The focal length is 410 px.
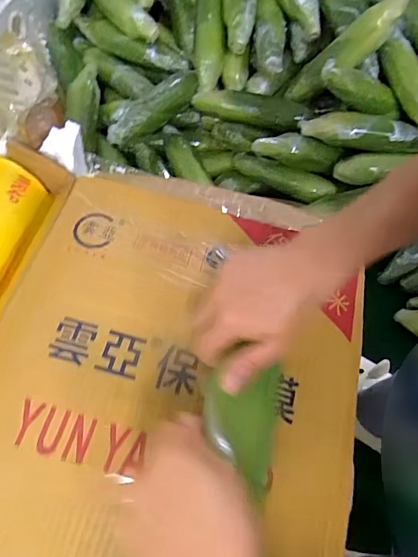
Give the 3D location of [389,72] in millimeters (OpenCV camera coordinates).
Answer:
(319, -360, 733)

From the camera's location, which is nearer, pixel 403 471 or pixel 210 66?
pixel 403 471

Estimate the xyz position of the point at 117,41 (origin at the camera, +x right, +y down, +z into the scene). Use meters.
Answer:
(-0.177, -0.457, 0.830)

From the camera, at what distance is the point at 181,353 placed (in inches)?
14.53

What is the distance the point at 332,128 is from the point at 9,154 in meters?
0.502

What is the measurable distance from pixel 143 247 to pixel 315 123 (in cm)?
44.2

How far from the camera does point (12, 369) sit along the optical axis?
0.351 meters

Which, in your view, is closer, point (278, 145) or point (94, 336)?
point (94, 336)

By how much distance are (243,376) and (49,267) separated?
0.744 ft

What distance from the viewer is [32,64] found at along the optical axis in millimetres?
406

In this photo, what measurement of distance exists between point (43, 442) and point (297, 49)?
2.462 ft

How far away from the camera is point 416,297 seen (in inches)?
28.30

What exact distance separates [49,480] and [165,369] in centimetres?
12.3

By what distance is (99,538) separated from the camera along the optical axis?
0.295 metres

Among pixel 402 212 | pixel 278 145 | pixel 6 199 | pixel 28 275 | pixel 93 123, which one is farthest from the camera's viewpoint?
pixel 93 123

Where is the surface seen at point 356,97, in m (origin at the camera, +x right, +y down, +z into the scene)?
(0.243, -0.293, 0.682)

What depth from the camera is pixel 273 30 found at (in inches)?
28.30

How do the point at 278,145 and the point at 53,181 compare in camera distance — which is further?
the point at 278,145

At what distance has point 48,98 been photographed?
439 millimetres

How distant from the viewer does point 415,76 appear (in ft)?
2.263

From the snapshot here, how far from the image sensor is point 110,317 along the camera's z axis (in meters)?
0.380

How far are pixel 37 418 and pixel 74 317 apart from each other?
0.300 ft

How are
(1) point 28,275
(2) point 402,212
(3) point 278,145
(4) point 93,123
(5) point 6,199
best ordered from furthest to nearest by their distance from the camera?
1. (4) point 93,123
2. (3) point 278,145
3. (5) point 6,199
4. (1) point 28,275
5. (2) point 402,212
